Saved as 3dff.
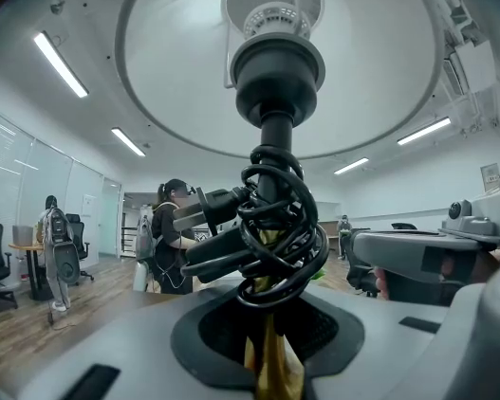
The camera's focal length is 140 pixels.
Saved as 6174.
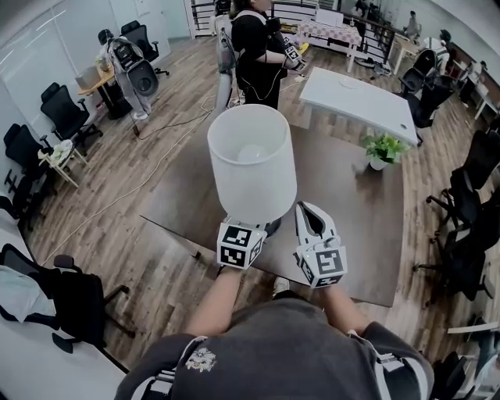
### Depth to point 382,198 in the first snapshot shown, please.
About 3.67 metres.

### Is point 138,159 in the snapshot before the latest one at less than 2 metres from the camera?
No.

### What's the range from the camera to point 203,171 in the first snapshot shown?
About 4.47 metres.

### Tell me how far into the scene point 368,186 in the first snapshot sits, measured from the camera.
About 4.21 metres.

